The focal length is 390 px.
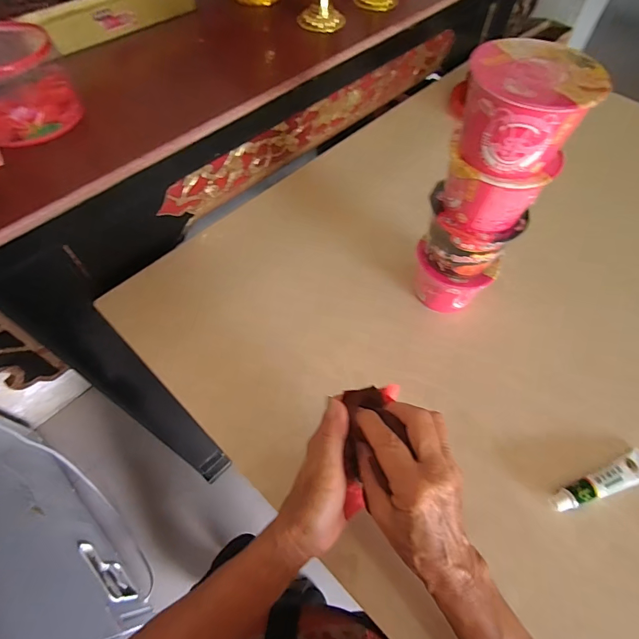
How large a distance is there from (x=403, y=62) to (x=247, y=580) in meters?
0.794

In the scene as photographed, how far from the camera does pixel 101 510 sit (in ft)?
3.782

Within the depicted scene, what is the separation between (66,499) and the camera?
107.7 cm

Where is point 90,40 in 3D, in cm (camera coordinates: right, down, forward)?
(-30.2, -36.8, 51.5)

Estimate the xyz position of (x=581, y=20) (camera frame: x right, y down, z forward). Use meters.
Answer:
(1.263, -1.439, 1.882)

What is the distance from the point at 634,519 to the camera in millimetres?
385

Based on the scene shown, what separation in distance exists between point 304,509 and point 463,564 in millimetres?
118

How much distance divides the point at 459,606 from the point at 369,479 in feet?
0.321

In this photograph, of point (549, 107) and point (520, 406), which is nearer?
point (549, 107)

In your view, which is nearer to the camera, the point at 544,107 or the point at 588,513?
the point at 544,107

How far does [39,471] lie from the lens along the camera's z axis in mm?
1084

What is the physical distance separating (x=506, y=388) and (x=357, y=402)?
0.721 ft

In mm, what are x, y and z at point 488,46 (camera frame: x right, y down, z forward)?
(136, -218, 313)

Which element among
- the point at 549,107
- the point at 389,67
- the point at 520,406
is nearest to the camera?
the point at 549,107

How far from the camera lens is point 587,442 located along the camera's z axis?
16.09 inches

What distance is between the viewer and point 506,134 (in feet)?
0.967

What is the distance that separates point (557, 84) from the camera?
0.281 metres

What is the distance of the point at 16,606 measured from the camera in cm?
66.8

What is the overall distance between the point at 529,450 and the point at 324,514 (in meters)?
0.245

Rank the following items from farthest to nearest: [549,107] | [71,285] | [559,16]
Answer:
1. [559,16]
2. [71,285]
3. [549,107]

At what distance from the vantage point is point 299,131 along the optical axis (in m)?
0.615

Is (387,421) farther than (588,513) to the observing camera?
No

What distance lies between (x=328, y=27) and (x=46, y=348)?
23.35 inches
